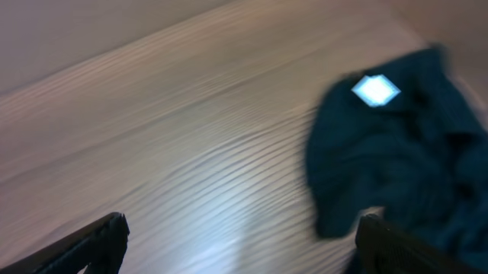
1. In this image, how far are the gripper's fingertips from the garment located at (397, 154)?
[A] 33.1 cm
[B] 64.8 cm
[A] 33.1 cm
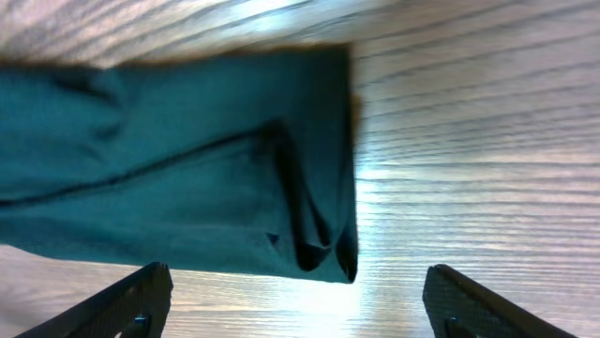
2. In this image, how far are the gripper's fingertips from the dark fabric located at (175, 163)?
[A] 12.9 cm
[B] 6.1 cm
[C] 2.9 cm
[A] 12.9 cm
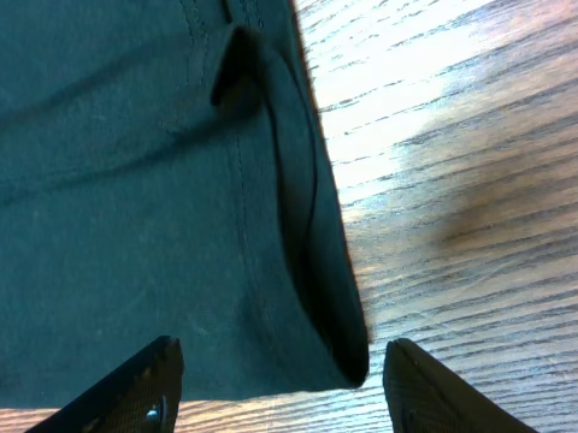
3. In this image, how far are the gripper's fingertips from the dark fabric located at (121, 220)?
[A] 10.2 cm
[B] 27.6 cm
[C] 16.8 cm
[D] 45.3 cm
[A] 10.2 cm
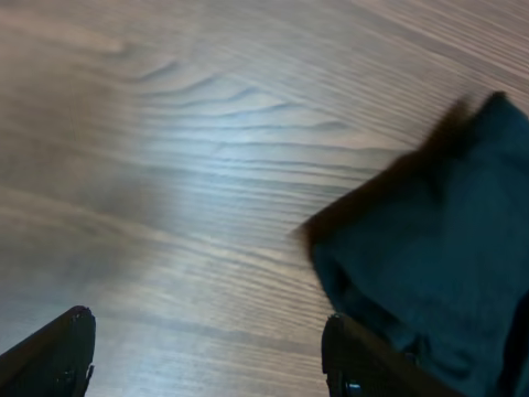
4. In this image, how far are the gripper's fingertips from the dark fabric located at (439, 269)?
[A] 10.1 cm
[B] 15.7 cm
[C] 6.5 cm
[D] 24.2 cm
[D] 24.2 cm
